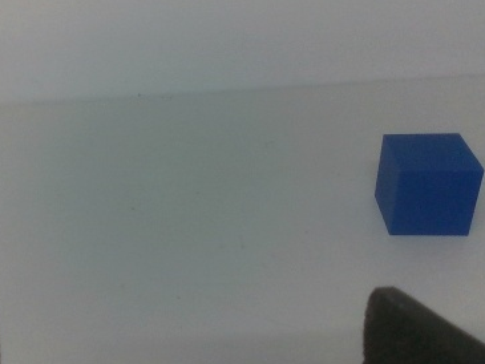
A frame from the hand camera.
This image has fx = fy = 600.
the blue cube located at [427, 183] aperture needed ... 6.7 cm
